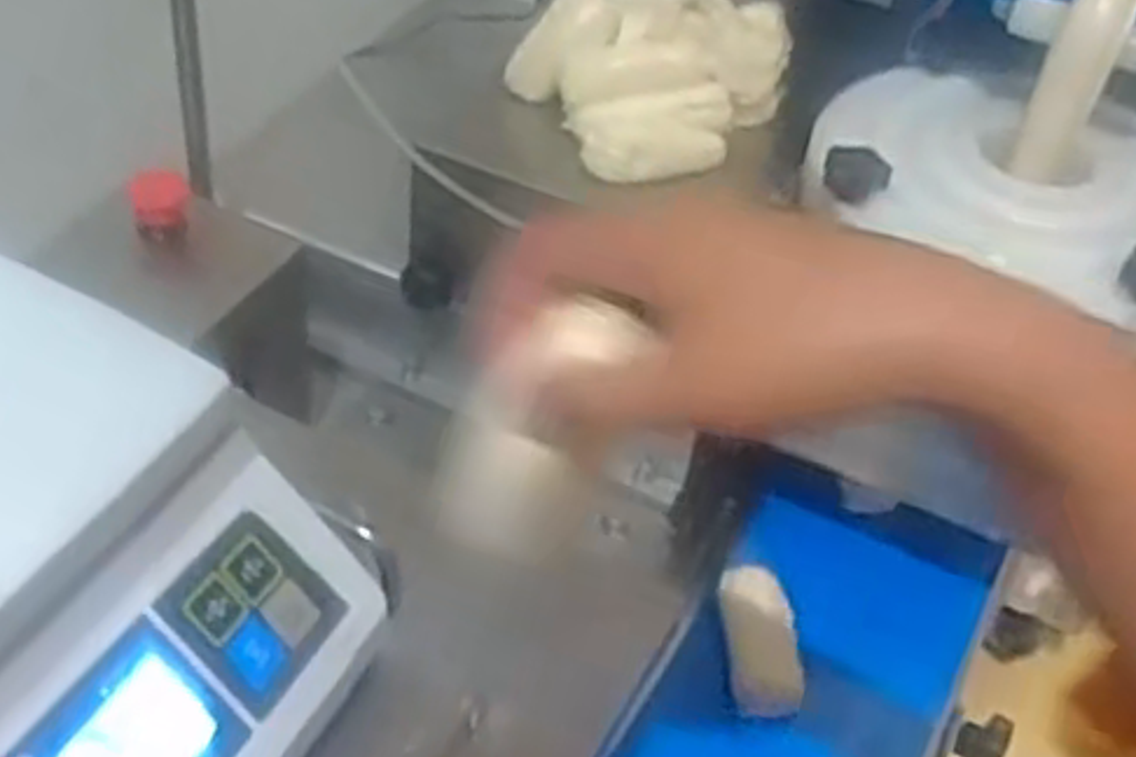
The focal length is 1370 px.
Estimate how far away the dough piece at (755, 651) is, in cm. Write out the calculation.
Endpoints: (749, 563), (772, 720)
Actual span ~ 9.6 cm
Span in pixels = sqrt((772 - 749)**2 + (720 - 563)**2) = 159 px
Distance = focal length * actual span / span in pixels = 1370 * 9.6 / 159 = 82.7 cm
